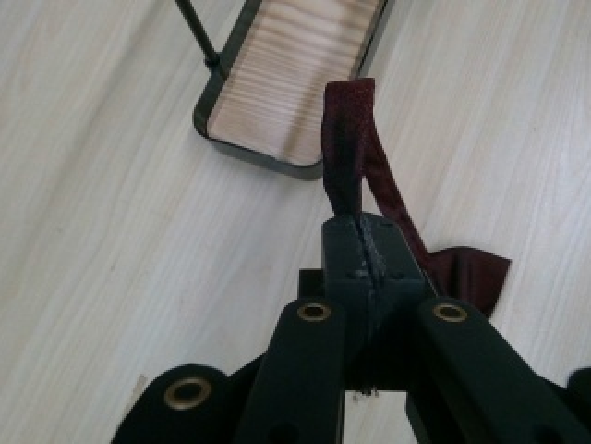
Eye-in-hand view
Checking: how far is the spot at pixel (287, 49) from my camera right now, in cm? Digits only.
29.9
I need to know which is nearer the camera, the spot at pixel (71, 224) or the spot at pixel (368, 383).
spot at pixel (368, 383)
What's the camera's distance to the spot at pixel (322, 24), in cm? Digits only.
29.9
